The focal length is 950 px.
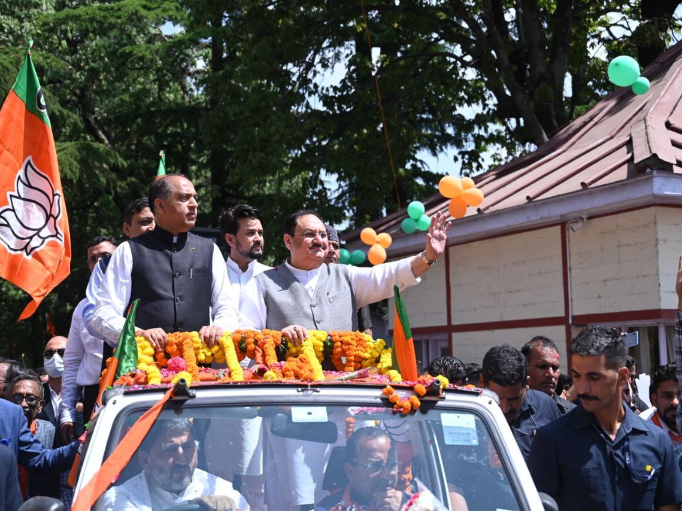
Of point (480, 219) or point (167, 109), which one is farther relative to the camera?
point (167, 109)

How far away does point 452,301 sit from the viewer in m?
13.9

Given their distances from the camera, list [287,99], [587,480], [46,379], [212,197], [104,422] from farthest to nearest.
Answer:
1. [212,197]
2. [287,99]
3. [46,379]
4. [587,480]
5. [104,422]

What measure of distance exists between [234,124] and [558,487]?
13.7m

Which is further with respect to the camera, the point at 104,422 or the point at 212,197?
the point at 212,197

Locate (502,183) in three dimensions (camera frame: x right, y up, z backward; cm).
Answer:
(229, 102, -1346)

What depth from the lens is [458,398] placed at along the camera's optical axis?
374 centimetres

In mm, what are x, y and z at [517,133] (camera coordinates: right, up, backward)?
(3381, 2353, -18275)

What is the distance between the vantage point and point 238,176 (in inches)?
658

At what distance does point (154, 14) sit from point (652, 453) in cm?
2041

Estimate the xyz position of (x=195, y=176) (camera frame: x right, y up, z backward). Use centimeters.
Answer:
(-388, 211, -2524)

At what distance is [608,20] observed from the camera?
19.0 m

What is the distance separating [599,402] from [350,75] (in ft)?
46.0

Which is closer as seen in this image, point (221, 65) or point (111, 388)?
point (111, 388)

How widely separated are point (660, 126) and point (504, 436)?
8.85 meters

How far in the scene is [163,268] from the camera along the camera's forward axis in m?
5.41

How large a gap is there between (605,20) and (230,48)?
7.53 meters

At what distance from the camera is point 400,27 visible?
17.8 meters

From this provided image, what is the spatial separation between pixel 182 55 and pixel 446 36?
7.86 metres

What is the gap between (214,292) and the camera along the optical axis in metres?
5.61

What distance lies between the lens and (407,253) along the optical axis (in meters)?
14.3

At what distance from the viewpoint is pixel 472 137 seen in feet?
65.5

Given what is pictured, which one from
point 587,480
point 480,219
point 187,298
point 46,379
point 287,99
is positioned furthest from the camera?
point 287,99
